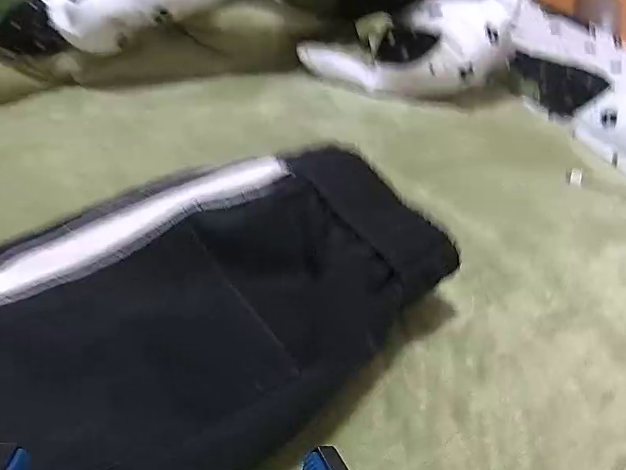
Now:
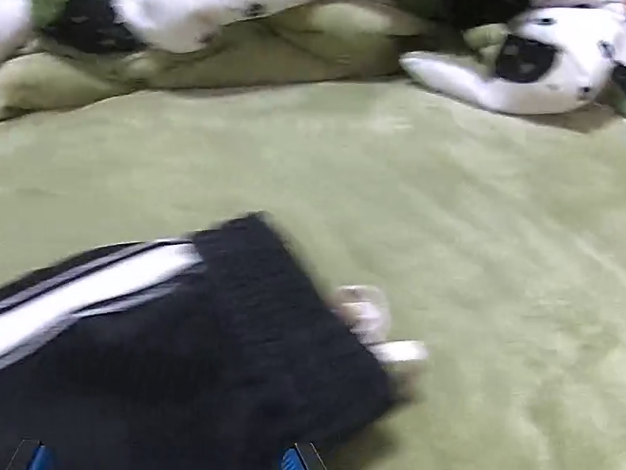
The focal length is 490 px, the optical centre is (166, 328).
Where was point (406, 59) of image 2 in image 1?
[300, 52]
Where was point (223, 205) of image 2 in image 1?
[110, 175]
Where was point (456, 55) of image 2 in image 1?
[345, 47]
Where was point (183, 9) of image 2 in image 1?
[101, 16]
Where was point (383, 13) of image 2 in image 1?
[280, 12]
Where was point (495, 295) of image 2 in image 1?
hidden
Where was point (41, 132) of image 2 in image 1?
out of view
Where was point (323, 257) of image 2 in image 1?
hidden
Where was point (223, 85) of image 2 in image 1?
[138, 81]
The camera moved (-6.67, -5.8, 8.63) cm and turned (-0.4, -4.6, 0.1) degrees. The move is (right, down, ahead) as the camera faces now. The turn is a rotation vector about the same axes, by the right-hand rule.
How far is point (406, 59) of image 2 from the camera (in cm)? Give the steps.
Same point in image 1: (300, 52)
Lens distortion: too large to triangulate
Depth by eye ≈ 51.9 cm
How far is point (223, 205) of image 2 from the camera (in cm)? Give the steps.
Same point in image 1: (110, 175)
Lens distortion: too large to triangulate
Depth by eye ≈ 40.3 cm
